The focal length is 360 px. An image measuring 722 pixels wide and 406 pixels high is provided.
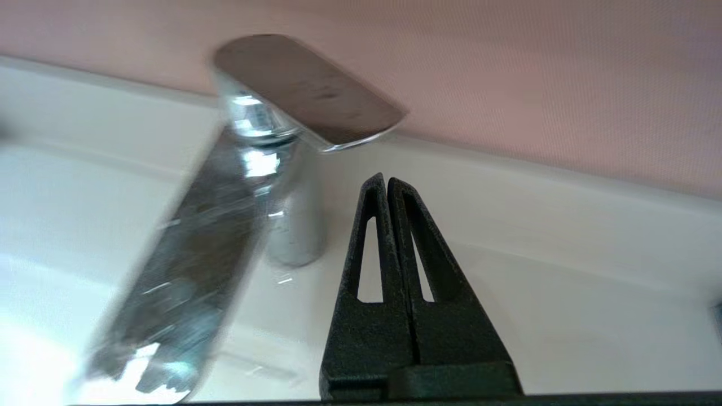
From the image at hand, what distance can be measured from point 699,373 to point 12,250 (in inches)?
18.17

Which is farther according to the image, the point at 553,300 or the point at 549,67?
the point at 553,300

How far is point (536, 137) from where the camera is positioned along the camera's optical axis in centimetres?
21.8

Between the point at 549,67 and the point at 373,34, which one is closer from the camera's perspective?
the point at 549,67

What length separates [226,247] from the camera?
13.7 centimetres

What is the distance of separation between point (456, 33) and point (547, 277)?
0.577ft

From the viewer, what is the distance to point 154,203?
0.287 meters

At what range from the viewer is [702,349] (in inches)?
8.89

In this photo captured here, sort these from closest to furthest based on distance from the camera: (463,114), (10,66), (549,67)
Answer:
(549,67)
(463,114)
(10,66)

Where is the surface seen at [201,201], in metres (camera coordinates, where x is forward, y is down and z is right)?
(0.147, -0.001, -0.066)

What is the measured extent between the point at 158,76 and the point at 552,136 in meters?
0.282

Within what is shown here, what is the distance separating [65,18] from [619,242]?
0.423 metres

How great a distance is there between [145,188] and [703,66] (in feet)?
1.205

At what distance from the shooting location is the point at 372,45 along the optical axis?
0.224 metres

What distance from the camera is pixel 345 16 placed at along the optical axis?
214 millimetres

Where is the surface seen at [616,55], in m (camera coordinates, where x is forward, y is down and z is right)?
(0.175, -0.073, 0.124)

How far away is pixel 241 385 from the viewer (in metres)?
0.238

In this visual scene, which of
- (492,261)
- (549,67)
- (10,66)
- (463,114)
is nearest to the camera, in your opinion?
(549,67)

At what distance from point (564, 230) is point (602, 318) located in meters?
0.062

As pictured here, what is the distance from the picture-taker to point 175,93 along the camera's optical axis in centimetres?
27.3

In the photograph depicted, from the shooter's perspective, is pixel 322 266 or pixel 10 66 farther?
pixel 10 66

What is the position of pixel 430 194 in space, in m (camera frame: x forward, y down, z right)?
(0.258, -0.007, 0.048)

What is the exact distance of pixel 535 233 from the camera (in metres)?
0.255
